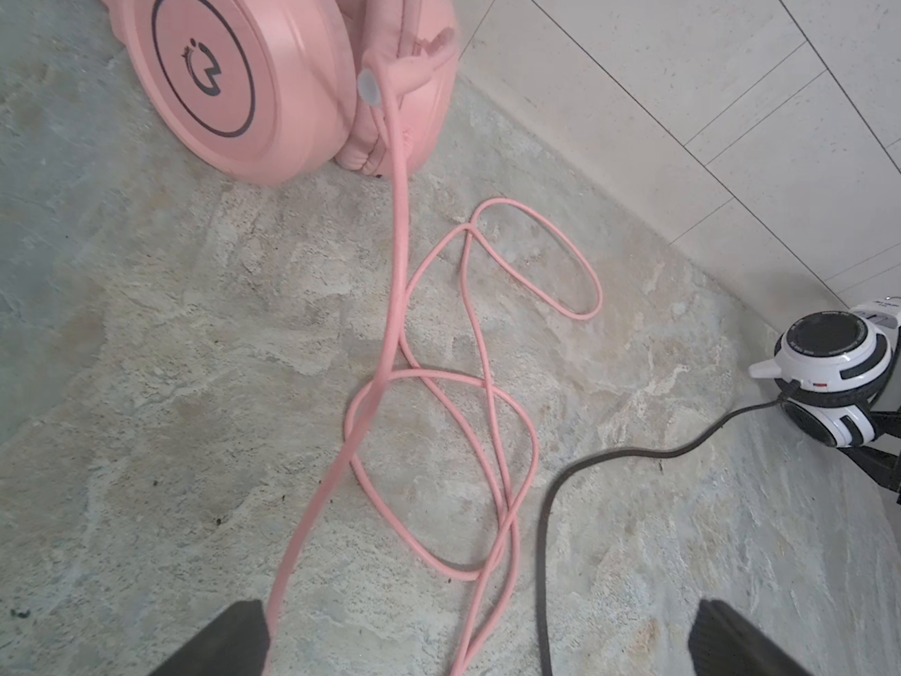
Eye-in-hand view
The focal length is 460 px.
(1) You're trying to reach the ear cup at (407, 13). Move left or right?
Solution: left
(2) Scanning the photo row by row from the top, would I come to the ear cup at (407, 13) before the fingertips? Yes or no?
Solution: yes
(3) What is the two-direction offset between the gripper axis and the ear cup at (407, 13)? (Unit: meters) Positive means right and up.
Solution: -0.032, 0.128
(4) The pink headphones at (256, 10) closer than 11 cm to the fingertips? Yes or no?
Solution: no
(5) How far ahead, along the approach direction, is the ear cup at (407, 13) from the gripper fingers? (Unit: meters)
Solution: 0.214
